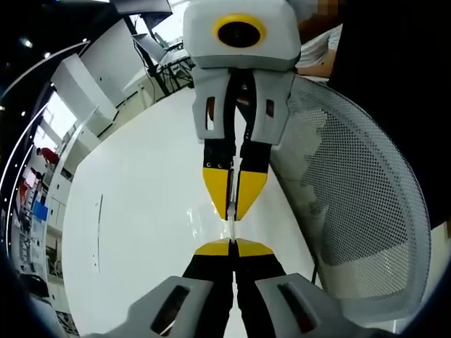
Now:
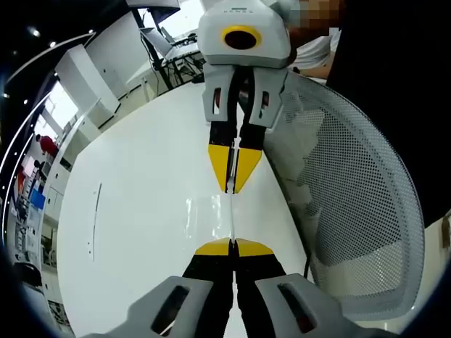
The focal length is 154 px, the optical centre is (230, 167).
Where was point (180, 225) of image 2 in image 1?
[185, 235]
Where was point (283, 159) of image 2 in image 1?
[285, 162]
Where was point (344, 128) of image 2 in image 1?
[346, 128]
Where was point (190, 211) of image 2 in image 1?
[192, 222]
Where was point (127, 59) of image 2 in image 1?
[123, 66]
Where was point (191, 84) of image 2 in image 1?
[187, 89]
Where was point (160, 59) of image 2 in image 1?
[155, 65]
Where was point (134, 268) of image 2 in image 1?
[141, 278]
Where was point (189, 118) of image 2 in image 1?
[188, 124]
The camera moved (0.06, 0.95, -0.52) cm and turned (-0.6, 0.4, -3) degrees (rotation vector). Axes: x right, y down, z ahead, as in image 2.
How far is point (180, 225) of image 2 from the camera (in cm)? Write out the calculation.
Match in image 1: (185, 235)
Lens distortion: too large to triangulate
Depth by eye ≈ 28.5 cm
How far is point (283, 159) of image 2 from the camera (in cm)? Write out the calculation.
Match in image 1: (285, 162)
Lens distortion: small
Corrected for the turn = (285, 162) rotated by (0.6, -0.4, 3) degrees = (284, 163)
Parallax in y = 163 − 159 = 4 px, too small to triangulate
Depth by eye ≈ 31.3 cm
